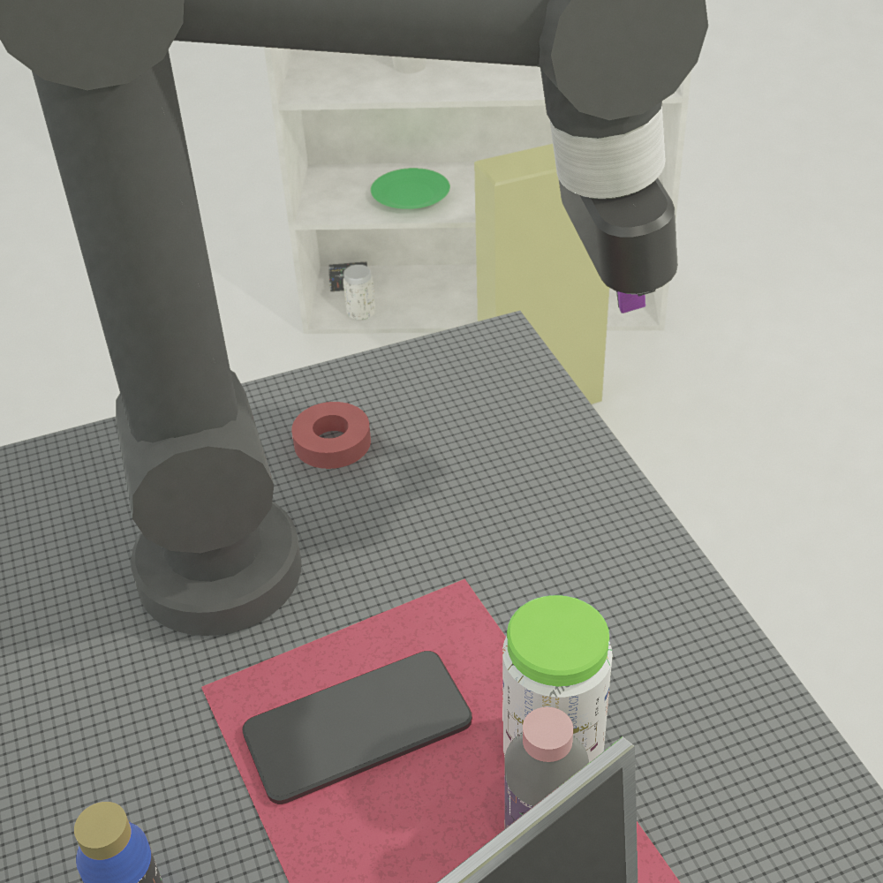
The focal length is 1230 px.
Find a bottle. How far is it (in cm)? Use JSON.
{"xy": [112, 848], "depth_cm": 70.3}
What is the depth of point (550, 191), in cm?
207.4
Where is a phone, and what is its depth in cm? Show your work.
Pixel: (355, 726)
Edge pixels: (255, 765), (455, 684)
Apparent size = sqrt((455 - 255)**2 + (765 - 684)**2) = 216 px
Real size ~ 15.2 cm
Depth = focal length * real size / apparent size = 1230 * 15.2 / 216 = 86.6 cm
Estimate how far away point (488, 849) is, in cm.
55.0
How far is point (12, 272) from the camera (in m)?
2.873
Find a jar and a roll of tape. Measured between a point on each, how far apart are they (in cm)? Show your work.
Jar: at (558, 667), depth ~ 74.4 cm
Roll of tape: at (332, 448), depth ~ 106.9 cm
Difference across the image ~ 21.2 cm
Depth difference = 106.9 - 74.4 = 32.5 cm
Distance = sqrt(difference across the image**2 + depth difference**2) = sqrt(21.2**2 + 32.5**2) = 38.8 cm
